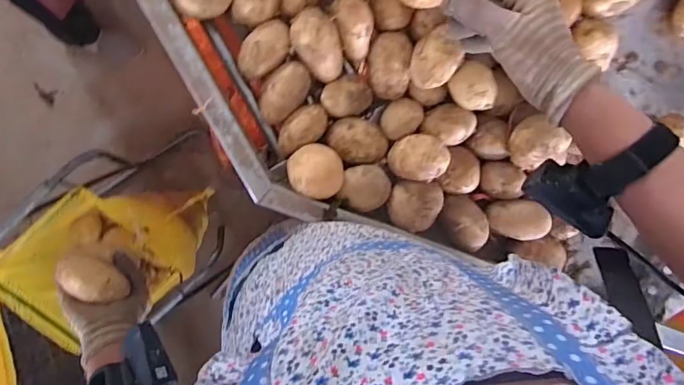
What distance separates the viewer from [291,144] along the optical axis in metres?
0.55

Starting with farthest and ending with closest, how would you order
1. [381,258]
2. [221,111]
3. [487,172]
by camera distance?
[487,172], [221,111], [381,258]

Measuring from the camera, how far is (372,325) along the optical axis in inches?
11.96

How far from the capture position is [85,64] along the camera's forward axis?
138.7 cm

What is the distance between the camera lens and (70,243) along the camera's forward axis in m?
0.88

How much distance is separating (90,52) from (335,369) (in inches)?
56.87

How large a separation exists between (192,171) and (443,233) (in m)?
0.99

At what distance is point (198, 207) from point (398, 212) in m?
0.86

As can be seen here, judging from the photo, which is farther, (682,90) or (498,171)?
(682,90)

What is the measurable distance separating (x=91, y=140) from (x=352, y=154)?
1140mm

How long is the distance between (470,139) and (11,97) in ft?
4.93

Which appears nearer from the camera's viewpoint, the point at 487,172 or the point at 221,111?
the point at 221,111

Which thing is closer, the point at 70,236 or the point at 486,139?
the point at 486,139

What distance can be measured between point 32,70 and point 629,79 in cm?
157.9

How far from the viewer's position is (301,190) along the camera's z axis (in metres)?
0.53

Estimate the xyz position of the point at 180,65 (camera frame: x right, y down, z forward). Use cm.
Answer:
(-18.3, -14.3, 51.3)

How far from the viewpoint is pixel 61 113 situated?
140.5cm

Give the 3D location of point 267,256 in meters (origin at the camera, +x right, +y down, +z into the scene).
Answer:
(-0.087, 0.073, 0.543)

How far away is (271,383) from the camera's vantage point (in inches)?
10.88

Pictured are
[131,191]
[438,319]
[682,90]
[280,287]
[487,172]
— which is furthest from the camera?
[131,191]

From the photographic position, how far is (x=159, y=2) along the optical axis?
501mm

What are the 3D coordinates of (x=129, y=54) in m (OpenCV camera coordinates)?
(-0.629, -0.407, 1.337)

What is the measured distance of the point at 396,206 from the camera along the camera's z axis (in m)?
0.57
